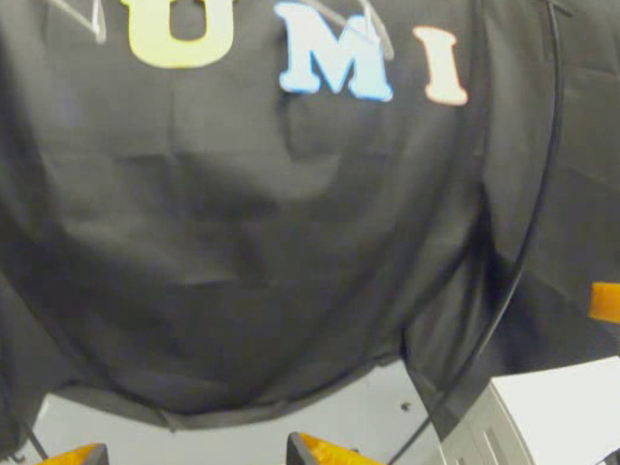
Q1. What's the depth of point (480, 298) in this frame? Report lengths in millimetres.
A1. 1265

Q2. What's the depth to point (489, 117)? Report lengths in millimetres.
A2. 1111

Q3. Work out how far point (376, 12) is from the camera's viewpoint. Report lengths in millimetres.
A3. 971

